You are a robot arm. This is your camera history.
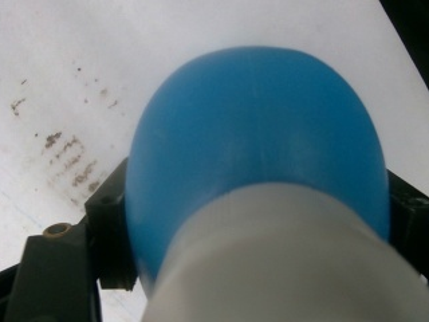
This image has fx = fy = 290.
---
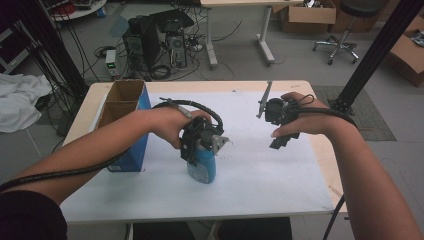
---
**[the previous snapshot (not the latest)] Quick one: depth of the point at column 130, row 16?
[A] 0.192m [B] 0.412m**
[A] 0.192m

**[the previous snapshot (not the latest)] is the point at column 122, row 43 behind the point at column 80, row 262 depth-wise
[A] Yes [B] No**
[A] Yes

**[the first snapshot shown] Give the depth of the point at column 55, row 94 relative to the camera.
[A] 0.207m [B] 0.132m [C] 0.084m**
[A] 0.207m

